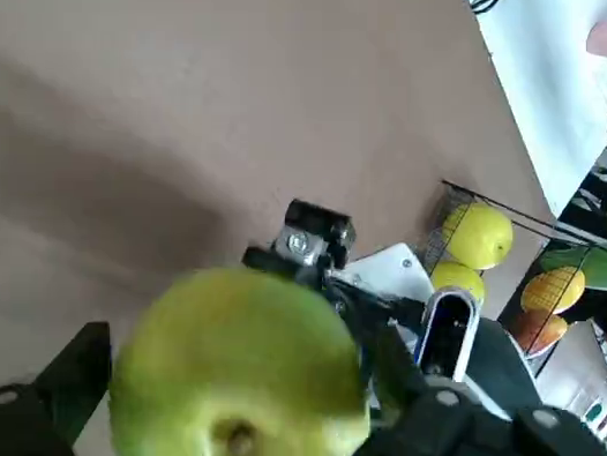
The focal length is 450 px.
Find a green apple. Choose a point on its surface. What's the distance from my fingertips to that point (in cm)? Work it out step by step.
Where the fingertips would meet: pixel (244, 330), depth ≈ 15.6 cm
Green apple: pixel (239, 364), depth ≈ 11.9 cm
Ahead = object depth - fingertip depth = 11.9 - 15.6 = -3.7 cm
Right of the fingertips ≈ 0.1 cm
Down from the fingertips ≈ -0.3 cm
Straight-line distance = √(ahead² + right² + down²) = √((-3.7)² + 0.1² + (-0.3)²) = 3.7 cm
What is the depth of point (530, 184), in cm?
97.0
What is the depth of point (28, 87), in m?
0.363
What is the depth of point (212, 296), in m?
0.134
